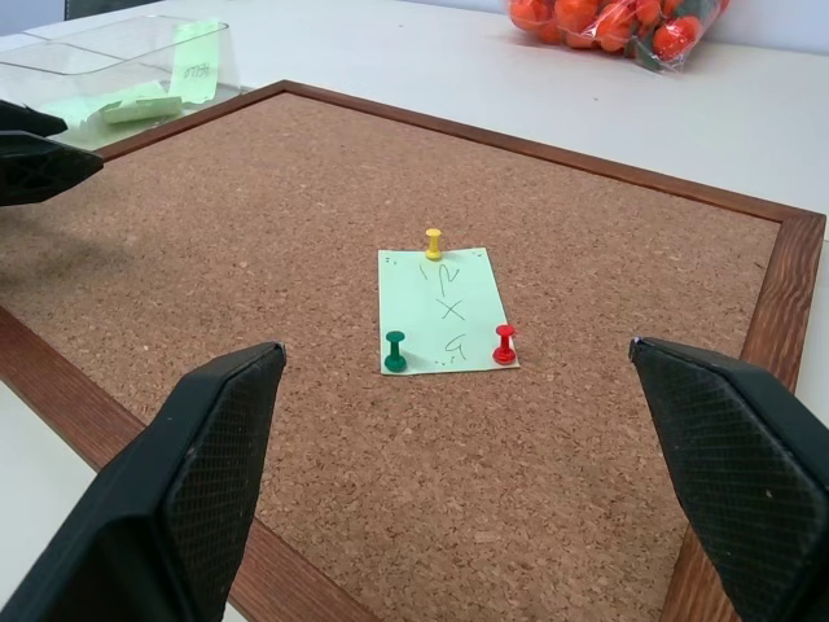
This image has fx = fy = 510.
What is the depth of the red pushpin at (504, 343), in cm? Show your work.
Physical size ≈ 1.5 cm
Edges: (504, 324), (504, 364)
Size in pixels = 364 - 324 = 40 px
Depth = focal length · physical size / size in pixels = 510 · 1.5 / 40 = 19.1 cm
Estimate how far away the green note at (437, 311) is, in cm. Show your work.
Physical size ≈ 5.0 cm
Edges: (379, 313), (502, 309)
Size in pixels = √((502 - 379)² + (313 - 309)²) = 123 px
Depth = focal length · physical size / size in pixels = 510 · 5.0 / 123 = 20.7 cm
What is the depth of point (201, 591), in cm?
6.4
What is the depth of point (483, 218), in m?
0.26
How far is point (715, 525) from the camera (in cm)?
7.5
